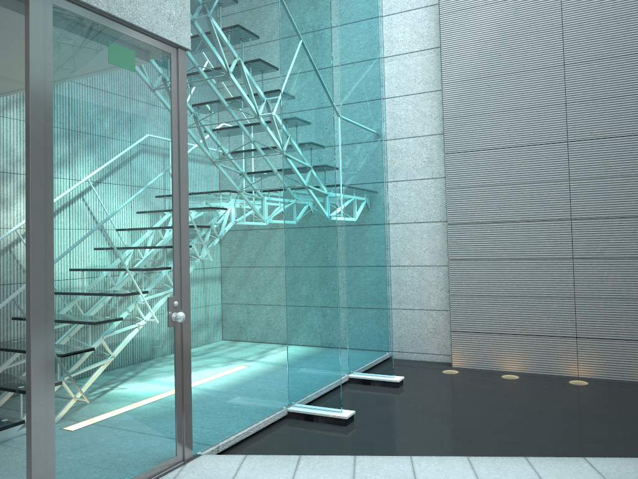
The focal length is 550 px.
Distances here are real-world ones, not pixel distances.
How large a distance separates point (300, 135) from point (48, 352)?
2.04 metres

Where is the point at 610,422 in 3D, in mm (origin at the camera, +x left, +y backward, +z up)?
(-1728, -3268, -1196)

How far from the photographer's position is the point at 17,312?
4035mm

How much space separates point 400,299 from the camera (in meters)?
5.22

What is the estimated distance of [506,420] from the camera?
3.36 m

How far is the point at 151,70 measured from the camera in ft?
8.54

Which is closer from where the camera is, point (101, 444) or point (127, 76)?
point (101, 444)

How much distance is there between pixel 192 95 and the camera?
112 inches

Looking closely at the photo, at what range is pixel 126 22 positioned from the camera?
246 cm

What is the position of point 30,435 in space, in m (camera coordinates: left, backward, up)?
(1.04, -1.98, -0.77)

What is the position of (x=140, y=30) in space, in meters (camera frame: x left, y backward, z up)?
(0.82, -2.54, 0.87)

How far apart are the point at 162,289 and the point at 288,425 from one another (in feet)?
4.33

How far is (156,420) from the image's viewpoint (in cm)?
254

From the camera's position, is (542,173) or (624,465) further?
(542,173)

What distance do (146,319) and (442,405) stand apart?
215cm

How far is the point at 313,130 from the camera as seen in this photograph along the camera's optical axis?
3536 mm

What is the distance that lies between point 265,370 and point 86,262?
148 centimetres

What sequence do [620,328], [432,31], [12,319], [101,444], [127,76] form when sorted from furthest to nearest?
1. [432,31]
2. [620,328]
3. [12,319]
4. [127,76]
5. [101,444]

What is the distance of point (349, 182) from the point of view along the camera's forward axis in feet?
14.6

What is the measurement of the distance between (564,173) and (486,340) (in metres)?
1.51

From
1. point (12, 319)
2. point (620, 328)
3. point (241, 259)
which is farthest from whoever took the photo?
point (620, 328)

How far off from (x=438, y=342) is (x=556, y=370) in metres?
1.02
